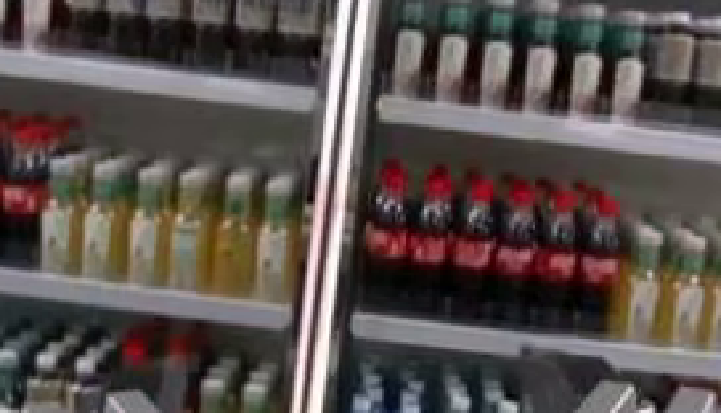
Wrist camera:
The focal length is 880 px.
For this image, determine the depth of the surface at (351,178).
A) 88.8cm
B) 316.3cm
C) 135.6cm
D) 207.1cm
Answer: C) 135.6cm
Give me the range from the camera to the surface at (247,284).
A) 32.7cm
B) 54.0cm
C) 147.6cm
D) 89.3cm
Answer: C) 147.6cm
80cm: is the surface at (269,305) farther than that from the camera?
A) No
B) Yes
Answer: B) Yes
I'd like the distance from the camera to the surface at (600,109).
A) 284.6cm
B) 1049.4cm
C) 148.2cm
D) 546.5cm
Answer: C) 148.2cm
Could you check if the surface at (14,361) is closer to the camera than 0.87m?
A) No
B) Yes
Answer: A) No
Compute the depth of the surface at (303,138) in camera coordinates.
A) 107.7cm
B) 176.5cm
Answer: B) 176.5cm
